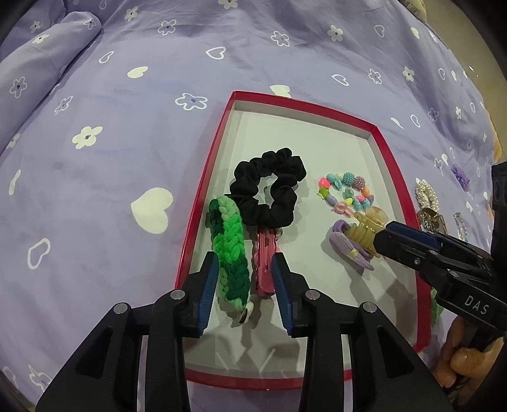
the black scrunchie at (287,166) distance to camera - 17cm
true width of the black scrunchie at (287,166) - 5cm
